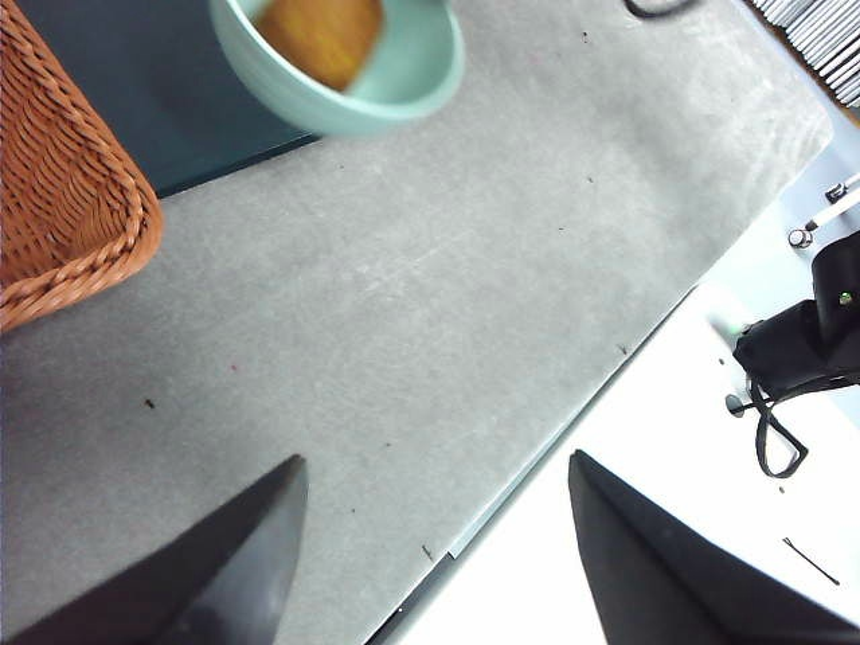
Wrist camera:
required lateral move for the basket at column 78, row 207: left
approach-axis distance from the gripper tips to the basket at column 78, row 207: 17.9 cm
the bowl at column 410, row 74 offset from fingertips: 2.0 cm to the left, 8.3 cm up, 31.7 cm forward
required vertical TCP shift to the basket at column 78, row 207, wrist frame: 2.2 cm up
